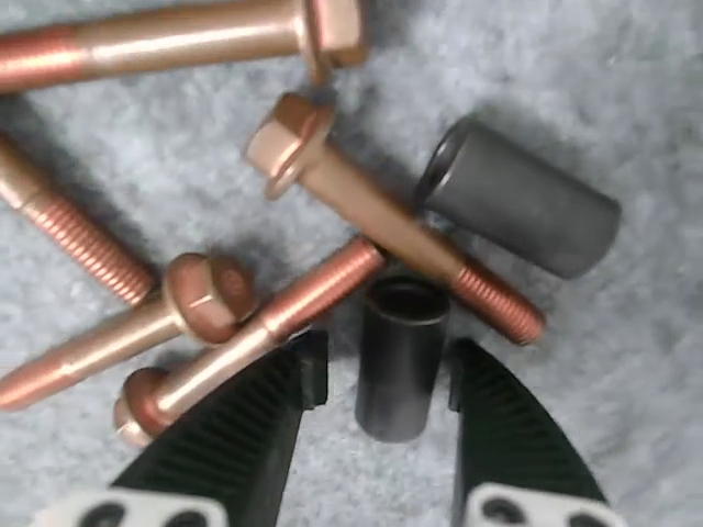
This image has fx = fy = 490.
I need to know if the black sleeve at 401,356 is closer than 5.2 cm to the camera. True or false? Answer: False.
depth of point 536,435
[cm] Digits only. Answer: 9.0
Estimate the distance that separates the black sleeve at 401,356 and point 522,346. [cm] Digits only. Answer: 3.2
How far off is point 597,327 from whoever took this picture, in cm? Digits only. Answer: 11.8
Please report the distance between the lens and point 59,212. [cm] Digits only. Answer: 9.9
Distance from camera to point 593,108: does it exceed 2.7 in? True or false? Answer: True.
